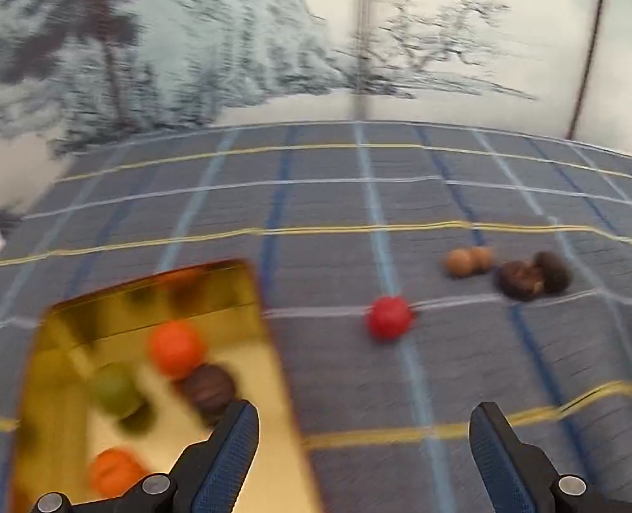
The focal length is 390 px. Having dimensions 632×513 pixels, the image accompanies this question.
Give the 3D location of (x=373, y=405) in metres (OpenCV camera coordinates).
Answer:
(0.037, 0.096, 0.239)

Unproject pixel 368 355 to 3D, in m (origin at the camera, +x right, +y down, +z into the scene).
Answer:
(0.037, 0.071, 0.271)

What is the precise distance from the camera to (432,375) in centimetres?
25.3

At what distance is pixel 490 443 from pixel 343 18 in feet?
2.491

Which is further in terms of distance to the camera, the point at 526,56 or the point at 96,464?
the point at 526,56

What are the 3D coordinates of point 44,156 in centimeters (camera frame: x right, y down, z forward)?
(-63.5, -25.1, 72.6)

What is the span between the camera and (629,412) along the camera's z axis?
0.603 ft

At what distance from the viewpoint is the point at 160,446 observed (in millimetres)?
219

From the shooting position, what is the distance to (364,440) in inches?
8.60

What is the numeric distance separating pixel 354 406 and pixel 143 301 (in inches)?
6.93

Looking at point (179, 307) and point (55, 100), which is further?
point (55, 100)

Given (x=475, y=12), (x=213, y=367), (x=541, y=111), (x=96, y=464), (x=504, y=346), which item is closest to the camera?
(x=96, y=464)

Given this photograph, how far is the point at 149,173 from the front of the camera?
53.7cm

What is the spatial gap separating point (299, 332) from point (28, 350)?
259mm

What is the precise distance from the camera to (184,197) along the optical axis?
467 millimetres

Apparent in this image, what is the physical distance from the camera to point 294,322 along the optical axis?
0.298 metres

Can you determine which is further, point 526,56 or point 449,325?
point 526,56

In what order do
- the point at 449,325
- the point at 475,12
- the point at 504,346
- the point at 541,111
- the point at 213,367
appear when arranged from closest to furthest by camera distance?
the point at 213,367, the point at 504,346, the point at 449,325, the point at 475,12, the point at 541,111

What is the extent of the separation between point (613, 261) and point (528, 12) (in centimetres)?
57.9

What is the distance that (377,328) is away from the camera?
273mm

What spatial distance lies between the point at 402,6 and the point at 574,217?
1.686ft

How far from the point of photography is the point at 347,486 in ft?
0.642

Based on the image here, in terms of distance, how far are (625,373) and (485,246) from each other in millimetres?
188
